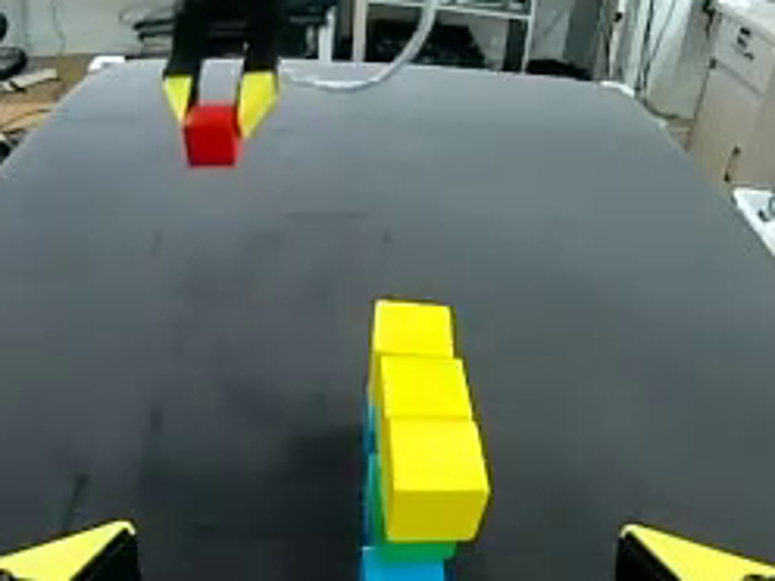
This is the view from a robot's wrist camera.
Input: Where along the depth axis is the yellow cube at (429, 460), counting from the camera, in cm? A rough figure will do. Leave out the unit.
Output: 21
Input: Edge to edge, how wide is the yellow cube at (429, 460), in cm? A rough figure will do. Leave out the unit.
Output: 3
